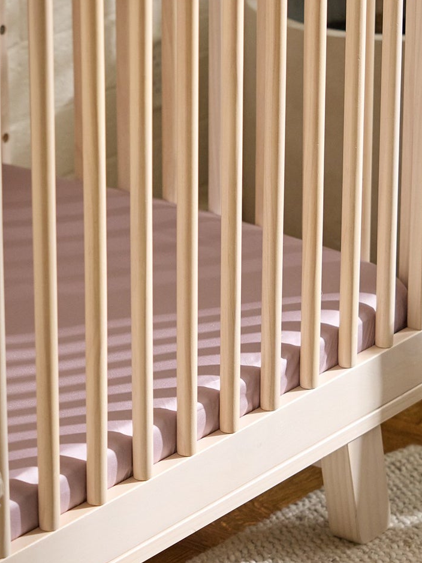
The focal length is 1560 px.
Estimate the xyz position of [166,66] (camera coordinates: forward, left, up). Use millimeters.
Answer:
(1515, 43, 209)

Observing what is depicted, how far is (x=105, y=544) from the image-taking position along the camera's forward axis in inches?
54.2

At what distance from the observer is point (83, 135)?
1232 mm

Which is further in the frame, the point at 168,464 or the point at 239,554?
the point at 239,554

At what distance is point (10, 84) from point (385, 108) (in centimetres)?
74

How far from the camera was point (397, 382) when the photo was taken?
5.41 ft

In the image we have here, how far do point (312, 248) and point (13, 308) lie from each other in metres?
0.30

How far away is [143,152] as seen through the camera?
1.29 meters

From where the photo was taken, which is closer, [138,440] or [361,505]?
[138,440]

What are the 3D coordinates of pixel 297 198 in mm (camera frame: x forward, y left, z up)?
(2267, -125, 121)

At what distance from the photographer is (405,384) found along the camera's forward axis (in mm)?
1663

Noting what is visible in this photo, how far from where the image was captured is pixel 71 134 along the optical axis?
2.23 meters

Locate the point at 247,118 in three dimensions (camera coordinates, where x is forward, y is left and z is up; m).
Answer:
(2.32, -0.06, 0.24)

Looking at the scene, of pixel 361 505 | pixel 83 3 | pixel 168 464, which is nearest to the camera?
pixel 83 3

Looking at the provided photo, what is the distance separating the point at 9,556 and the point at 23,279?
0.38 m

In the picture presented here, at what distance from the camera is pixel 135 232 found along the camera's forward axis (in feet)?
4.25

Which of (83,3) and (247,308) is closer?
(83,3)

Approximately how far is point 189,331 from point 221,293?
0.24 ft

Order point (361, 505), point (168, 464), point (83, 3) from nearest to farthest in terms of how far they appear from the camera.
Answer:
point (83, 3) < point (168, 464) < point (361, 505)

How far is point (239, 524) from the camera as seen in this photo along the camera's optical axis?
1830mm

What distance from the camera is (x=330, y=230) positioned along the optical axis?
2291mm

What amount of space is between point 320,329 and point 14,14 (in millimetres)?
748

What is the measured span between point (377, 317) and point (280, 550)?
332mm
